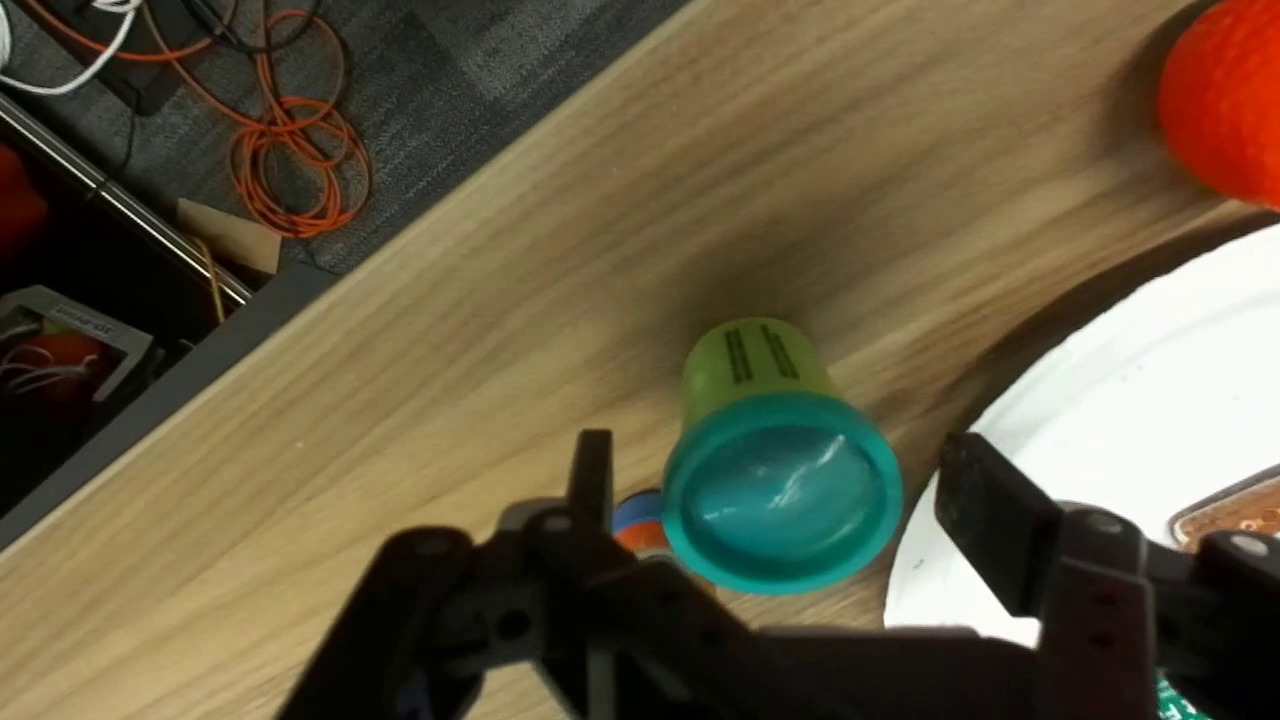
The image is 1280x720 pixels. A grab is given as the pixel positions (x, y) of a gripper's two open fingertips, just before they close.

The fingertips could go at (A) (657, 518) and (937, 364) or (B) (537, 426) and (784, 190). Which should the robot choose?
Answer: A

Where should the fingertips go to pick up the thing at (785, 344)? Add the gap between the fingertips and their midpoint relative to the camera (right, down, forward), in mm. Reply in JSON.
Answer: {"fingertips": [[621, 457], [915, 396]], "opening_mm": 73, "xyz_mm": [29, 16, 180]}

